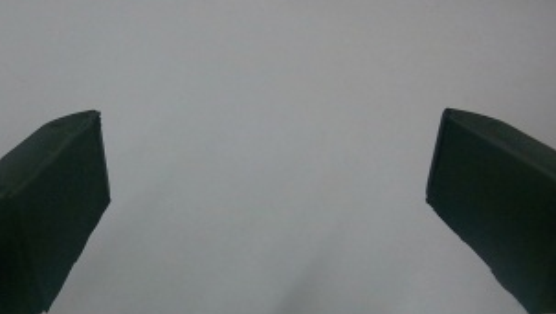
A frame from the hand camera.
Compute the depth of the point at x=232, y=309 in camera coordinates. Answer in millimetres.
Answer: 162 mm.
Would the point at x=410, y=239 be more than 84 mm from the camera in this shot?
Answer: Yep.
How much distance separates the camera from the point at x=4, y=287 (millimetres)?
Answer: 64 mm.
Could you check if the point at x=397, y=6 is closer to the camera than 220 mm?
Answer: Nope.
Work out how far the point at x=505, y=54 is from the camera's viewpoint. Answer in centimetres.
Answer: 30.9 cm.
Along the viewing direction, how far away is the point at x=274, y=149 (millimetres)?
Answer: 223 mm.
